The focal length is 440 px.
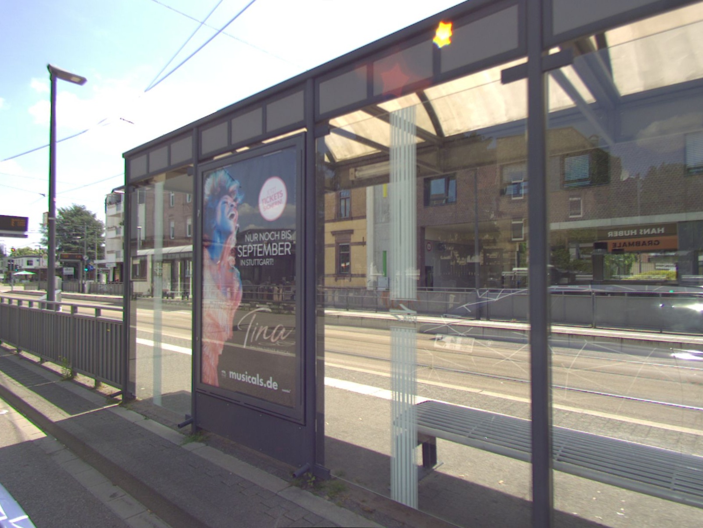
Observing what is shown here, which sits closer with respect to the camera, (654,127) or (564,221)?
(564,221)

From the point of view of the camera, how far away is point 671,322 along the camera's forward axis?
35.4 ft

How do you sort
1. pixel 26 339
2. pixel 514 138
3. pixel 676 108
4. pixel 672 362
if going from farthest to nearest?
pixel 672 362 > pixel 26 339 > pixel 514 138 > pixel 676 108

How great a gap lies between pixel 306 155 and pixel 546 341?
9187 mm

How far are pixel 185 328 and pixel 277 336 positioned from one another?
3802 millimetres

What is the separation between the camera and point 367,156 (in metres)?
2.55

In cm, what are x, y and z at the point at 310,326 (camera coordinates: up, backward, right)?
(-205, -1478, -139)

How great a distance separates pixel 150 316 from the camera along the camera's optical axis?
19.1m

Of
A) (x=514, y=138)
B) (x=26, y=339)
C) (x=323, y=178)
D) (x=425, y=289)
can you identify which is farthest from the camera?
(x=26, y=339)

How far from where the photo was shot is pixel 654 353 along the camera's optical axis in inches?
358

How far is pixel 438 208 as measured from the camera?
7.40ft

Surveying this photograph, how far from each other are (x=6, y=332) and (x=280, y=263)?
7713mm

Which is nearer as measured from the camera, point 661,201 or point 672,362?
point 672,362

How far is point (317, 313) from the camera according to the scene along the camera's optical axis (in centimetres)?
1618

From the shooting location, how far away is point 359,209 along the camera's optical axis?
2.57m

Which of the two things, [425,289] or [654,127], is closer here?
[425,289]

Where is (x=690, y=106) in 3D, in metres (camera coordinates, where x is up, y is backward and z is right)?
(1.05, -3.10, 2.30)

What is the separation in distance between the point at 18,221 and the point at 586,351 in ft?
54.4

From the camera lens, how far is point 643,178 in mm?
19236

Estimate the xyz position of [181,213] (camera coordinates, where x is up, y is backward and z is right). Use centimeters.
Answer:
(512, -4475, -1771)

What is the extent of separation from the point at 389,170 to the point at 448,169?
6.21ft

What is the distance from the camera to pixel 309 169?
277 cm

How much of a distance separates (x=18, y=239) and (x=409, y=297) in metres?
15.9
